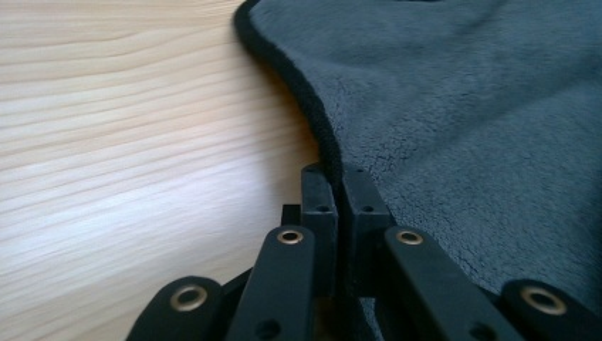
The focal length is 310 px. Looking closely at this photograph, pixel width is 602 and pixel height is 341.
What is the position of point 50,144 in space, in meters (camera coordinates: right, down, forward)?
(-0.088, -0.009, 0.107)

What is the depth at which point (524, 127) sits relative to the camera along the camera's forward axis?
0.165m

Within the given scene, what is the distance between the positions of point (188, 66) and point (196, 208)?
0.220ft

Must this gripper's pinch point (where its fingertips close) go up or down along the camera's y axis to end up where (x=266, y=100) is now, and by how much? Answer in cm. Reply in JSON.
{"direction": "up", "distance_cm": 3.9}

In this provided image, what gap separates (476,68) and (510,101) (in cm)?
2.6

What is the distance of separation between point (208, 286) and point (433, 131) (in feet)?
0.383

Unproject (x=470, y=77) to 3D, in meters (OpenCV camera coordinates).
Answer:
(0.091, -0.051, 0.166)

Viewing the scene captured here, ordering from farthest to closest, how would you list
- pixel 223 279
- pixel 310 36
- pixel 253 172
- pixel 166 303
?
1. pixel 310 36
2. pixel 253 172
3. pixel 223 279
4. pixel 166 303

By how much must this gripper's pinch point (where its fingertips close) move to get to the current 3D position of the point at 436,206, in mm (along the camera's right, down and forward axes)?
(41, 6, 1)

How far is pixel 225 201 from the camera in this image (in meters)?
0.111

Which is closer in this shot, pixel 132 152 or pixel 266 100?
pixel 132 152

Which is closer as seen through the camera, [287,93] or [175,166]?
[175,166]

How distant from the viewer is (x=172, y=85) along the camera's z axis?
5.07 inches

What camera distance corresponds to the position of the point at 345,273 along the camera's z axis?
8.2 cm

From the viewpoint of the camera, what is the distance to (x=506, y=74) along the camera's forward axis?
173 millimetres

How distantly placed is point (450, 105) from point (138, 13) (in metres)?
0.155

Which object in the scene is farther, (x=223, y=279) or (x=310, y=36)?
(x=310, y=36)

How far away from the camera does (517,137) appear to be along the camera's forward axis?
0.161 m

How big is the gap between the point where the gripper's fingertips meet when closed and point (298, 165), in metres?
0.018

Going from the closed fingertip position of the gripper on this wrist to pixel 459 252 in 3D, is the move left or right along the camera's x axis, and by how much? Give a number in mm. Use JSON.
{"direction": "right", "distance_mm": 44}

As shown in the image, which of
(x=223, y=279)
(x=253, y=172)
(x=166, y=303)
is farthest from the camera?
(x=253, y=172)

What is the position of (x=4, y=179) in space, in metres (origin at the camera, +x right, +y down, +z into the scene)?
(-0.096, 0.003, 0.099)

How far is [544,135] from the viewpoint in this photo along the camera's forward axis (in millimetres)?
165

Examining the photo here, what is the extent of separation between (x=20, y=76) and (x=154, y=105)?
0.048m

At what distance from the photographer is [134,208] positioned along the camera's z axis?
4.05 inches

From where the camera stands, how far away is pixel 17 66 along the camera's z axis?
0.116 metres

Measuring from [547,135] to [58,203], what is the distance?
0.734 feet
